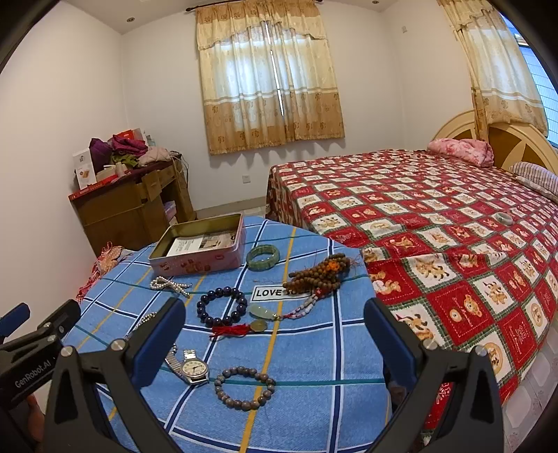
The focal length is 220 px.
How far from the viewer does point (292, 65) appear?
67.40 inches

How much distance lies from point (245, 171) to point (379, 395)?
2326mm

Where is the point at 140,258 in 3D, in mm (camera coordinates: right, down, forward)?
(-343, 52, 478)

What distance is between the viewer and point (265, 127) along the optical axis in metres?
2.00

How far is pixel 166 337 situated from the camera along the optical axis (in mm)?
79

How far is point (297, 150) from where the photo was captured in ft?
7.31

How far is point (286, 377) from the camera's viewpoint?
0.19 meters

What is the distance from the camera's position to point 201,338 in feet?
0.84

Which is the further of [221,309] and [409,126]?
[409,126]

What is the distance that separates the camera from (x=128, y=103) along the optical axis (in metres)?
1.63

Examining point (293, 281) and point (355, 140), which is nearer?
point (293, 281)

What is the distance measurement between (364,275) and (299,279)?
0.10 meters

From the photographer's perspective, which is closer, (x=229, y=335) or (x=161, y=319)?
(x=161, y=319)

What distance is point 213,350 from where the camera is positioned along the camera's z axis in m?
0.24

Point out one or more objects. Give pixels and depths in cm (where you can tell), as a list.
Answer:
- red tassel [230, 329]: 25.8 cm
- dark bead bracelet [221, 306]
- bed [436, 216]: 43.3 cm
- grey bead bracelet [244, 388]
- pale pendant [259, 310]: 28.8 cm
- green bangle [262, 257]

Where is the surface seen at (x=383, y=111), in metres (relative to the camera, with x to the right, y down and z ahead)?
(1.358, -1.552, 2.027)

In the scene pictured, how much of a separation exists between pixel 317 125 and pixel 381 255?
2132 millimetres

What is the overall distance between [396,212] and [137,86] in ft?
8.71
